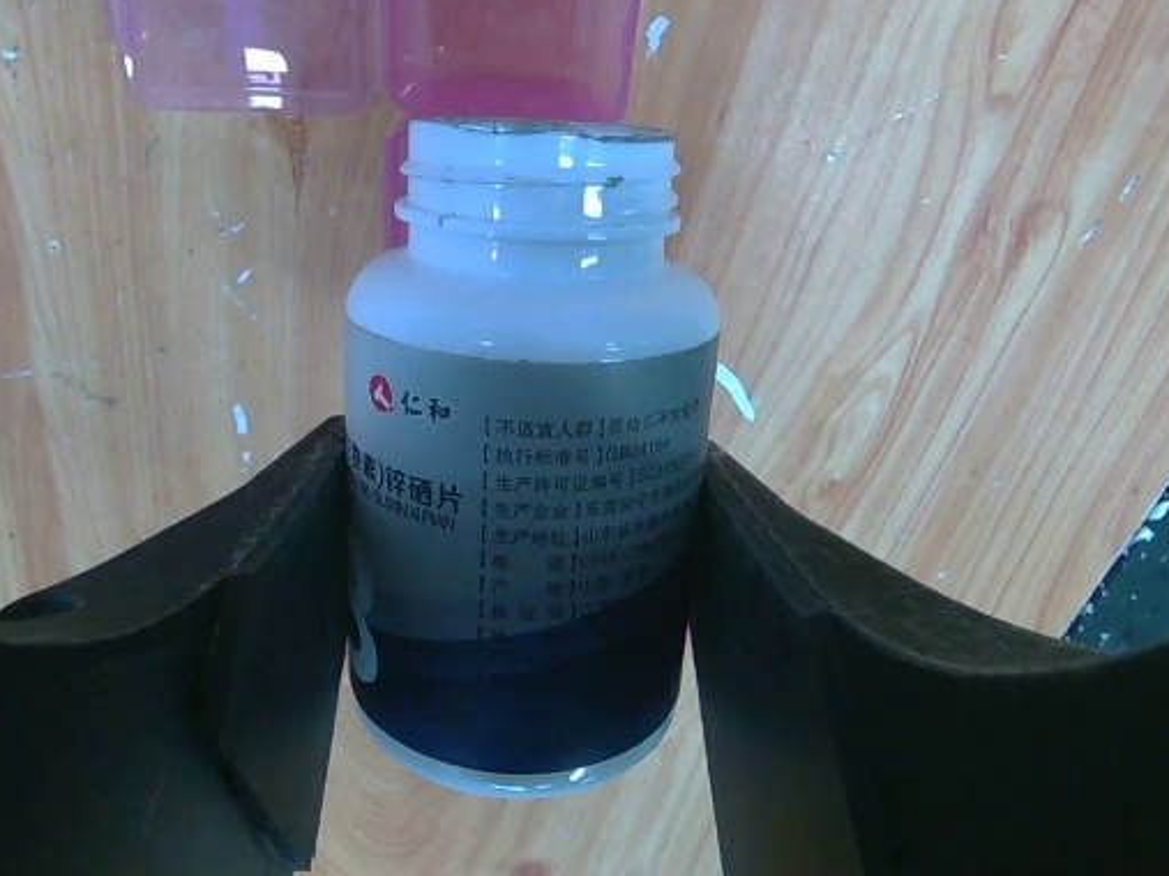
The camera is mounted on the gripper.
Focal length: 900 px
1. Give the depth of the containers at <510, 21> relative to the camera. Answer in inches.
The containers at <510, 21> sits about 6.1 inches away.
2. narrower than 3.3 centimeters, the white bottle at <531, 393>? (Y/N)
N.
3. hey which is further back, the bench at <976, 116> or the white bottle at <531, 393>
It would be the bench.
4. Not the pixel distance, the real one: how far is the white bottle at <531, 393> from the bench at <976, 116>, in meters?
My estimate is 0.111 meters.
